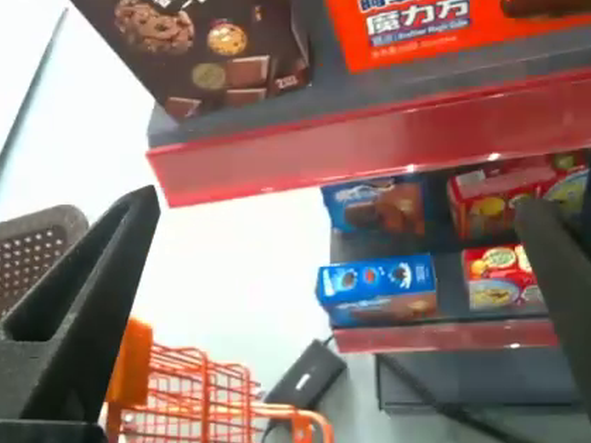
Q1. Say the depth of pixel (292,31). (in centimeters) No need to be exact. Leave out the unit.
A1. 24

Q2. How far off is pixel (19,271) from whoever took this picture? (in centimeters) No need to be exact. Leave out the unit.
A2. 39

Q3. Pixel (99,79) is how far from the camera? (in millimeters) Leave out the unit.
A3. 1764

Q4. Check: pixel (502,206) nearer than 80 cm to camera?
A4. Yep

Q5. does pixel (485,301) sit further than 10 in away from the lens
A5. Yep

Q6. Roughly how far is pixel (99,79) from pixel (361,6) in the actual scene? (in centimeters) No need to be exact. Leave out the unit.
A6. 178

